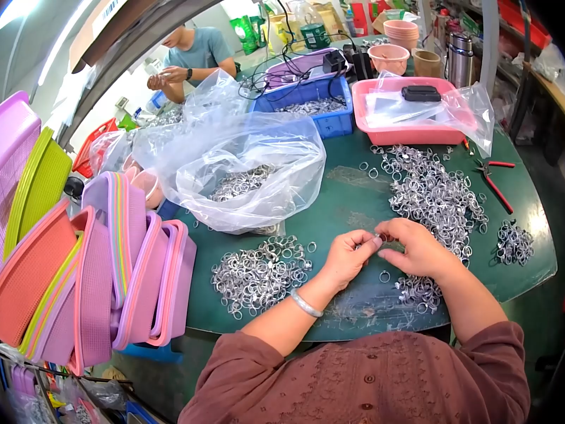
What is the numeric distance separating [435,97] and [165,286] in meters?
0.772

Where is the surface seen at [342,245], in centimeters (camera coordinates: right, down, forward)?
(9.2, 5.1, 32.2)

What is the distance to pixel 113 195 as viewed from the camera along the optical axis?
0.292 metres

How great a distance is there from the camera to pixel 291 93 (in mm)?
601

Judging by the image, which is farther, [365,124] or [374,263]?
[365,124]

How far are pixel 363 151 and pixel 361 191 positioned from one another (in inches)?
4.52

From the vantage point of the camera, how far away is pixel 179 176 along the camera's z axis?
40.3cm

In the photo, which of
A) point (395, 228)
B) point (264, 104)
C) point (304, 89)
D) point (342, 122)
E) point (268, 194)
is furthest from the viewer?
point (264, 104)

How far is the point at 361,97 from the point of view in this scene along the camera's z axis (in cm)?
48.8

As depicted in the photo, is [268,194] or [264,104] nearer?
[268,194]

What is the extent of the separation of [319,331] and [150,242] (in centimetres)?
35.4

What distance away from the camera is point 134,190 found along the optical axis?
352 mm

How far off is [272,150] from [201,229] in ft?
0.960

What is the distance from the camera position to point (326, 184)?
47.2 cm

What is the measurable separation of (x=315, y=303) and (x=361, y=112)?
1.409 feet

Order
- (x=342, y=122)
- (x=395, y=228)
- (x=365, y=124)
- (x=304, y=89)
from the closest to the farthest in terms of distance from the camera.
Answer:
(x=395, y=228), (x=365, y=124), (x=342, y=122), (x=304, y=89)

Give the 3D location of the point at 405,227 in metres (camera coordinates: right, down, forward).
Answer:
(0.175, 0.021, 0.271)

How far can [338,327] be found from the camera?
13.03 inches

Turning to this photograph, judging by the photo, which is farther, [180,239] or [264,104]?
[264,104]

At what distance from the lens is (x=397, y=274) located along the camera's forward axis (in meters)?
0.330

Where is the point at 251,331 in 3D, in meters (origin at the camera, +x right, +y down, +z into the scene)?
(-0.048, 0.192, 0.308)

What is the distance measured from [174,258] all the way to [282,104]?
0.545 metres

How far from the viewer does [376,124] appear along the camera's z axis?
16.73 inches
